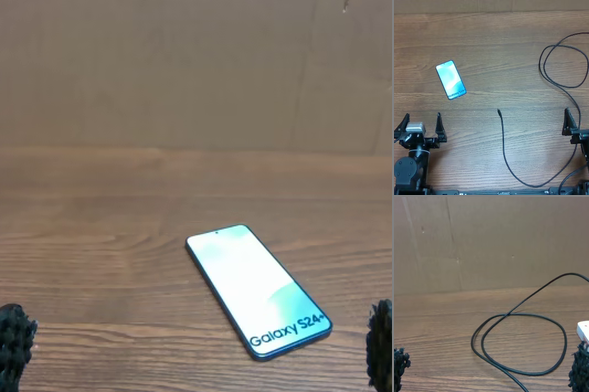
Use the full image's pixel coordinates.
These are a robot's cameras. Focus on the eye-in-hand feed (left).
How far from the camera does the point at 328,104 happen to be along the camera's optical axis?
0.586 m

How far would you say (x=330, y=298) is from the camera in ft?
1.055

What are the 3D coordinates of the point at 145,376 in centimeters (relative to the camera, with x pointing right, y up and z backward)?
(-3.6, -13.0, -25.8)

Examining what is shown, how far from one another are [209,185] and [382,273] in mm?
242

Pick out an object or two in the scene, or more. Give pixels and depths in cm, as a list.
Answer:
- brown cardboard wall (180,64): 56.0 cm

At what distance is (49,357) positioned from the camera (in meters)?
0.271

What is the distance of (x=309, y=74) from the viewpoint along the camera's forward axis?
0.563 metres

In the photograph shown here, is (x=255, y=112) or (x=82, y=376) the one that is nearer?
(x=82, y=376)

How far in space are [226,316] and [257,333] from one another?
33mm

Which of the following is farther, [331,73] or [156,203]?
[331,73]

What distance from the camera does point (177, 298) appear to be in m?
0.321

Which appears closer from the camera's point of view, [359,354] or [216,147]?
[359,354]

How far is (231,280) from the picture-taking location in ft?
1.082

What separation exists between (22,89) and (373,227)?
0.556 m

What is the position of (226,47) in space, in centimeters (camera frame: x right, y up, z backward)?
(4.8, 22.7, -54.8)

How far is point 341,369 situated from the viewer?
0.861 feet

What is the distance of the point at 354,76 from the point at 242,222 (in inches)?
12.92

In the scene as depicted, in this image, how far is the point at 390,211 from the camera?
1.467ft
